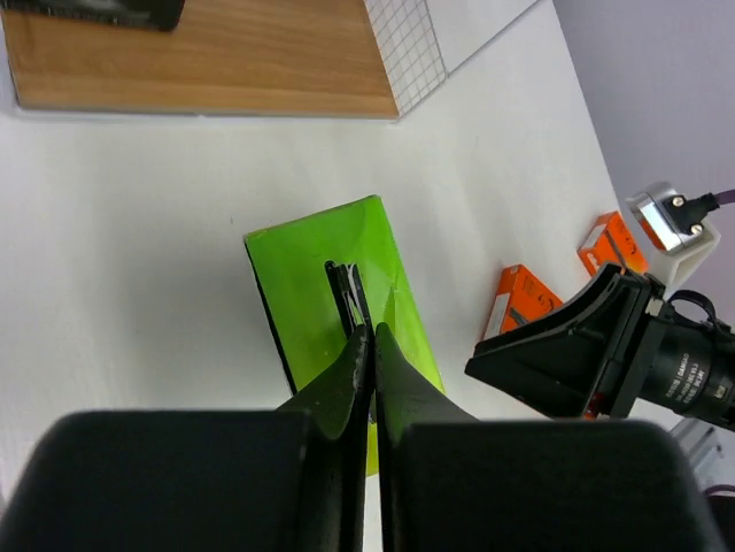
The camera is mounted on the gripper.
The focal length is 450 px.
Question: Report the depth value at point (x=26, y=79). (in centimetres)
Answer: It's about 25.8 centimetres away.

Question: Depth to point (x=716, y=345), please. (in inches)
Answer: About 10.5 inches from the camera.

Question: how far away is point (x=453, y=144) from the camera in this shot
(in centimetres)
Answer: Somewhere near 48.2 centimetres.

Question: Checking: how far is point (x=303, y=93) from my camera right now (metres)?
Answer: About 0.369 metres from the camera.

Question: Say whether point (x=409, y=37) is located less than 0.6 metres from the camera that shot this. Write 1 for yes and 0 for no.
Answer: 1

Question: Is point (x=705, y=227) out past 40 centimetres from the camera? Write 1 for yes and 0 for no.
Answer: 0

